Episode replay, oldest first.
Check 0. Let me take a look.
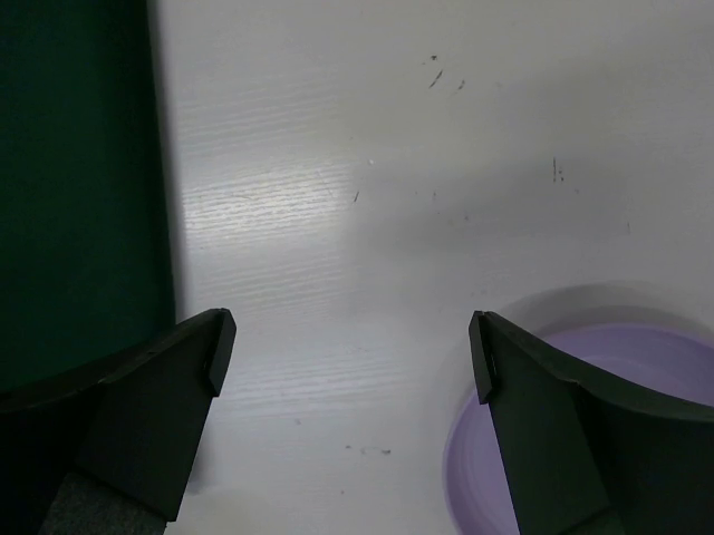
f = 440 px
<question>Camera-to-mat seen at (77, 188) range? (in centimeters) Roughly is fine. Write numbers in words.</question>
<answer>twenty-seven centimetres</answer>
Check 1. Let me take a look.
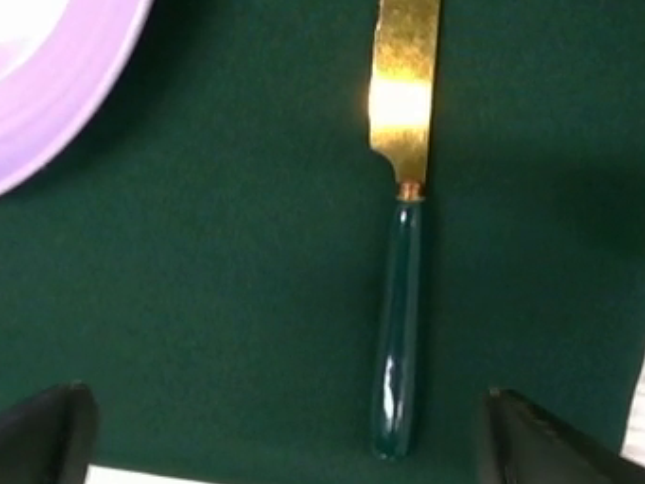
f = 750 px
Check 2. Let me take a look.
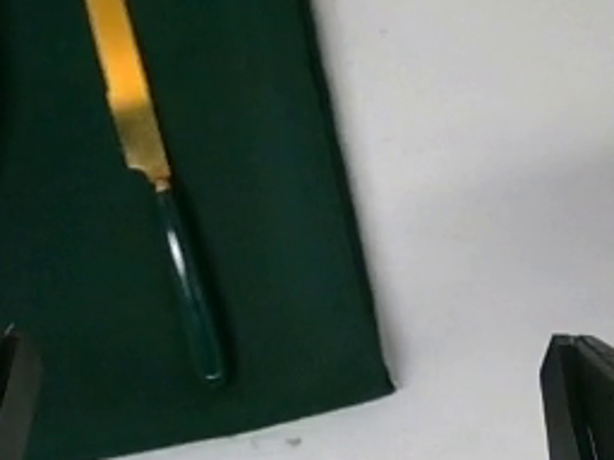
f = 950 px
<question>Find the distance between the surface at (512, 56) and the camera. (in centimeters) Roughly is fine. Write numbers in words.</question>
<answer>thirty-five centimetres</answer>
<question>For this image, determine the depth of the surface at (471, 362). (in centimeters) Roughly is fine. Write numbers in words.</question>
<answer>thirty-seven centimetres</answer>
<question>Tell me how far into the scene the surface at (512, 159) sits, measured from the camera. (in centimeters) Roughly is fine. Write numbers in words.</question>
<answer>thirty-six centimetres</answer>
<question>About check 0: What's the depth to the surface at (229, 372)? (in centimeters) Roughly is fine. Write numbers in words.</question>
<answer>thirty centimetres</answer>
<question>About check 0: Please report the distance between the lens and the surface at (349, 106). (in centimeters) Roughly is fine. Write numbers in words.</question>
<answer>twenty-five centimetres</answer>
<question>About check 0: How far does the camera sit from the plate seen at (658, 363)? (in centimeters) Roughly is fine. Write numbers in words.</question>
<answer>twenty-six centimetres</answer>
